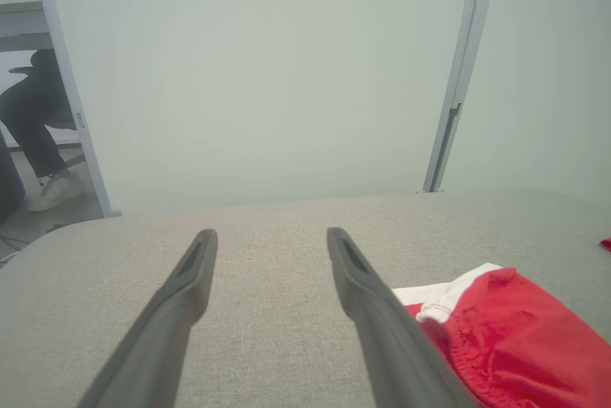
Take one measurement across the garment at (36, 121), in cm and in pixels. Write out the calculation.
Actual span: about 47.0 cm
Endpoints: (24, 78), (51, 173)
Span in pixels = sqrt((51 - 24)^2 + (173 - 78)^2) = 99 px
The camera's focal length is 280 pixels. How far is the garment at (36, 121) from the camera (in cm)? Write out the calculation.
Distance = focal length * actual span / span in pixels = 280 * 47.0 / 99 = 132.9 cm
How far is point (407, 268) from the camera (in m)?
0.324
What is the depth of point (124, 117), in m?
0.692
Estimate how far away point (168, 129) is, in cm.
71.8
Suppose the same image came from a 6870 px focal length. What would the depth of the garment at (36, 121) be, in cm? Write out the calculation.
Distance = focal length * actual span / span in pixels = 6870 * 47.0 / 99 = 3261.5 cm
